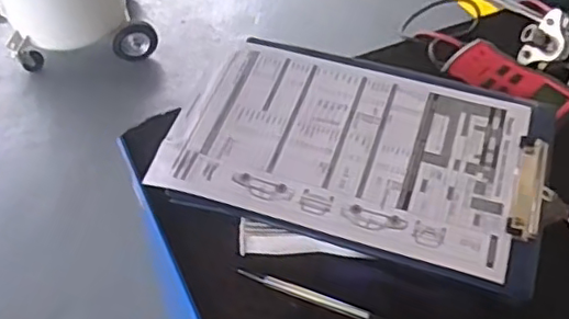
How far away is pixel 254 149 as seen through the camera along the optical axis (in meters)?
0.664

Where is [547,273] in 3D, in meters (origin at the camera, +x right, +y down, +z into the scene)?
(0.242, 0.105, 0.598)

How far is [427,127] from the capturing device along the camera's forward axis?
2.226 ft

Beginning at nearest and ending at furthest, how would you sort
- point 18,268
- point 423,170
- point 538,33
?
point 423,170
point 538,33
point 18,268

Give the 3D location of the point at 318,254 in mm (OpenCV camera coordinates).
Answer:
(31, 89, 609)

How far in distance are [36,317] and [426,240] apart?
1.386 meters

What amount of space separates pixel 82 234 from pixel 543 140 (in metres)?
1.356

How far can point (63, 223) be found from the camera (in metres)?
1.746

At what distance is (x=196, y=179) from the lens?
643mm

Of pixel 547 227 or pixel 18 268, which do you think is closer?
pixel 547 227

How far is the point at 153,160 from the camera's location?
66.4 cm

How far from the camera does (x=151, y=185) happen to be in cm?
64.6

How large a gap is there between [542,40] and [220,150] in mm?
407

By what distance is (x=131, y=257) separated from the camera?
1688 millimetres

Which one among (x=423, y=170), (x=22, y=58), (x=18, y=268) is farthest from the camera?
(x=22, y=58)

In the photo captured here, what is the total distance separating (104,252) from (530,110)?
4.220 feet

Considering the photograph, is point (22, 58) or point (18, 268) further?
point (22, 58)

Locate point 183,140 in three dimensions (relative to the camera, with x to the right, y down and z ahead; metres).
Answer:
(-0.105, -0.019, 0.676)

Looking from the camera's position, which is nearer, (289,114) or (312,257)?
(312,257)

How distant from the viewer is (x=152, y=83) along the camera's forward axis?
2.443 m

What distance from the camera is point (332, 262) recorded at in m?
0.604

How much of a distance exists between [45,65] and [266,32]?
0.859 meters

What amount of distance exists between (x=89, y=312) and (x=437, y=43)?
4.055 ft
